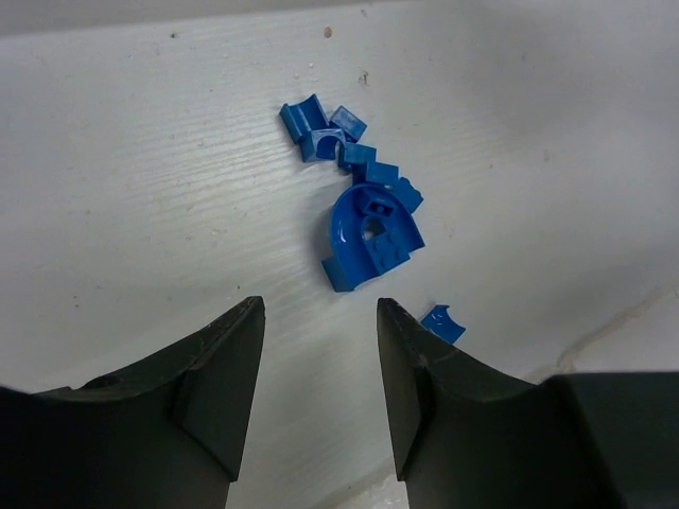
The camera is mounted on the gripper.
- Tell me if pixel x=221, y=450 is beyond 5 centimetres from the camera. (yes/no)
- Yes.
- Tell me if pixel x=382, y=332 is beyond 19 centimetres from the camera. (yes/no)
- No.
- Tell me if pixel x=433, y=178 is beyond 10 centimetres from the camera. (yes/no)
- Yes.
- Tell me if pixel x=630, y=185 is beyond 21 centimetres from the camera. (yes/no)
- Yes.
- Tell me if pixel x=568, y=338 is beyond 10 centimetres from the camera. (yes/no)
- Yes.
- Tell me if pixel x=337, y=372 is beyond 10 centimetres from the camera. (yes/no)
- Yes.
